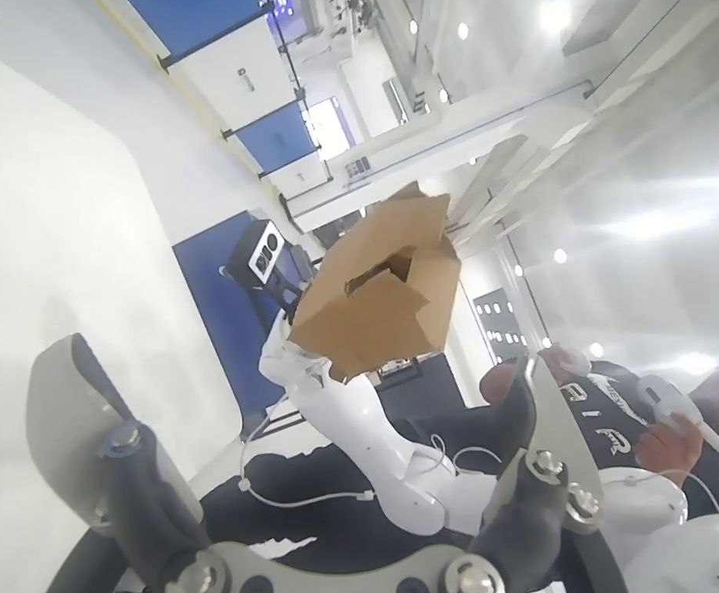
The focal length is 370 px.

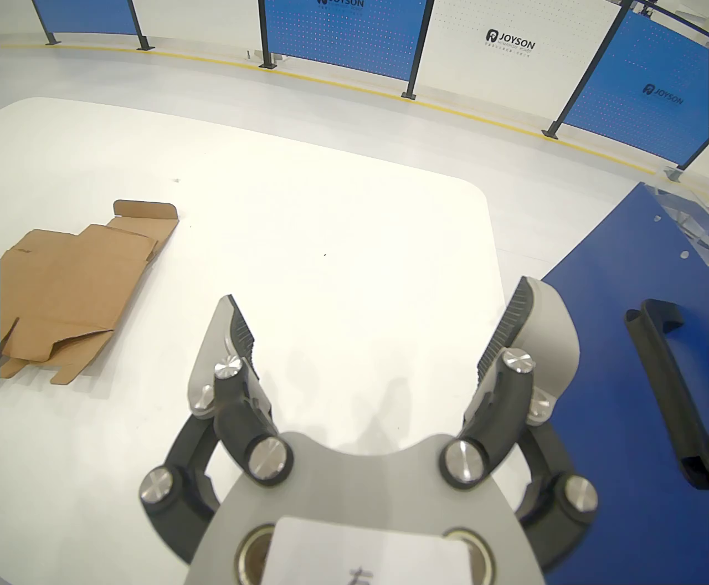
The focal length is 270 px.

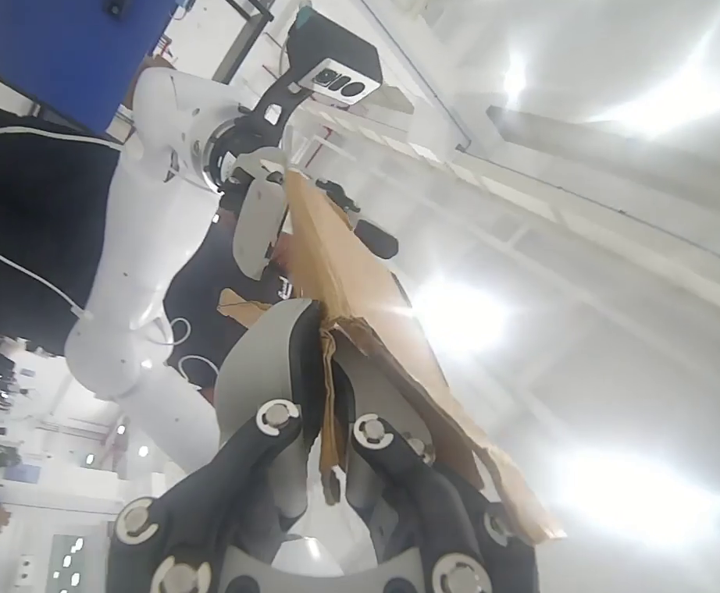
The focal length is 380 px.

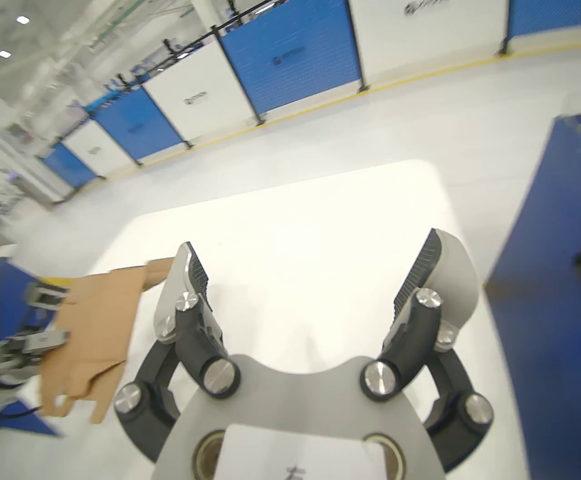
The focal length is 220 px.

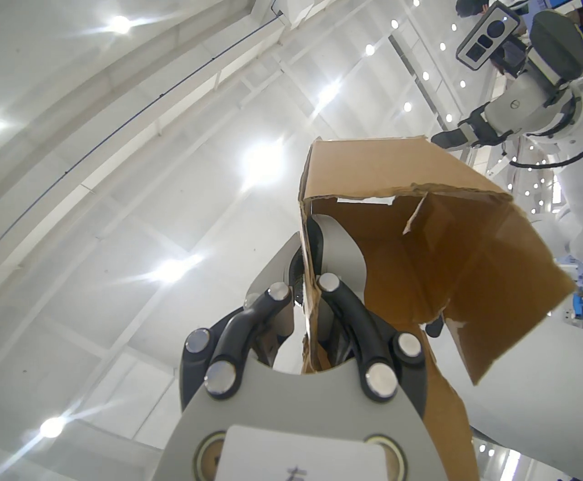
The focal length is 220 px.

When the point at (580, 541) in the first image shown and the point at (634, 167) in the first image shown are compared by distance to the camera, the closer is the point at (580, 541) in the first image shown.
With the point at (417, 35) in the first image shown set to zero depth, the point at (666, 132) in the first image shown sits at -1.0 m.
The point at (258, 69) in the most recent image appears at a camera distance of 4.1 m.
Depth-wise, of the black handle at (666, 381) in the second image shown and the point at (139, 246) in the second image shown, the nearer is the black handle at (666, 381) in the second image shown.
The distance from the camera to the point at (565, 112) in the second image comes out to 2.5 m.
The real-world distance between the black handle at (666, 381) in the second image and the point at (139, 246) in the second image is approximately 0.5 m.
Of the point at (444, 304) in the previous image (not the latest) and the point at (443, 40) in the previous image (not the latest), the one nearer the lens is the point at (444, 304) in the previous image (not the latest).
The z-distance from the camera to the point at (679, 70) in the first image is 4.6 m.
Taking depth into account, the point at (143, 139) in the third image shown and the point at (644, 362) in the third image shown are 5.0 m apart.
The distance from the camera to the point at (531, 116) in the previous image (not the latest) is 1.4 m.
